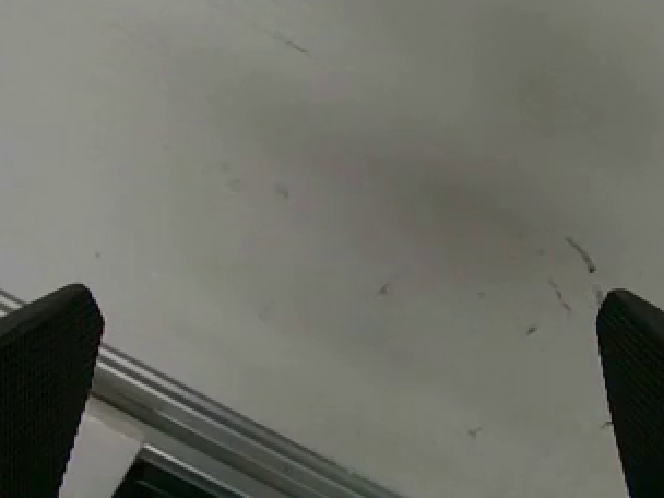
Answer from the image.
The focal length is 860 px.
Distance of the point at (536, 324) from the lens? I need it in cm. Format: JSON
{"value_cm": 30.0}
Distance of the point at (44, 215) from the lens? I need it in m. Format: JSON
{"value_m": 0.321}
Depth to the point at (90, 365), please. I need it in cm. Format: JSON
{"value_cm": 15.1}
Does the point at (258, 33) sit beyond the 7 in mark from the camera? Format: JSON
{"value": true}
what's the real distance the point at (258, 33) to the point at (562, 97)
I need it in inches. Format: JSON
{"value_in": 3.7}
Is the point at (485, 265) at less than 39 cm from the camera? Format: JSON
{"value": true}
